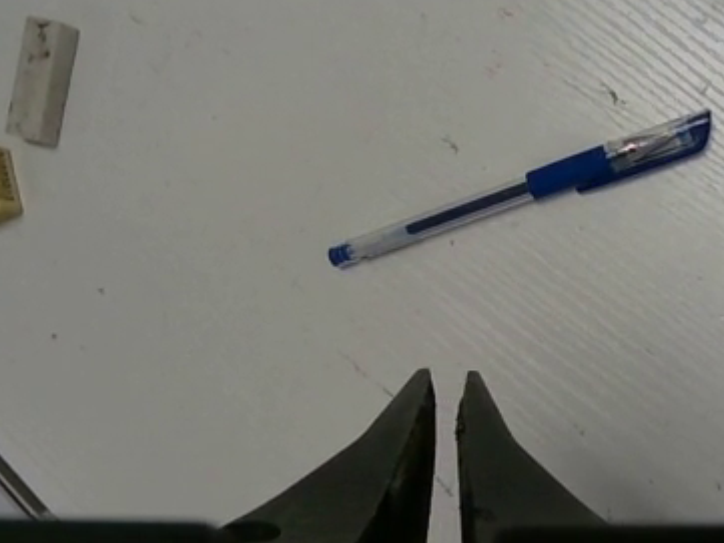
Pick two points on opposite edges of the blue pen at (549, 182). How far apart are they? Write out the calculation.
Physical size ≈ 14.9 cm
Edge pixels: (329, 258), (711, 128)
Size in the image = √((711 − 329)² + (258 − 128)²) = 404 px
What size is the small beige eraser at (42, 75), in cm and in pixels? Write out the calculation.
Physical size ≈ 5.4 cm
Edge pixels: (30, 141), (53, 21)
Size in the image = √((53 − 30)² + (141 − 21)²) = 122 px
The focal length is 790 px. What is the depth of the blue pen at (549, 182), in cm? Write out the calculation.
Distance = focal length × physical size ÷ size in the image = 790 × 14.9 ÷ 404 = 29.1 cm
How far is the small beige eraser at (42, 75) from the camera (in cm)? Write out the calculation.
Distance = focal length × physical size ÷ size in the image = 790 × 5.4 ÷ 122 = 35.0 cm
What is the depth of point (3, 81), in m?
0.369
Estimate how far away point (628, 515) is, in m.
0.274
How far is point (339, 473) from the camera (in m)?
0.096
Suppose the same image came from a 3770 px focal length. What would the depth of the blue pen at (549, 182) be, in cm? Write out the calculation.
Distance = focal length × physical size ÷ size in the image = 3770 × 14.9 ÷ 404 = 139.0 cm
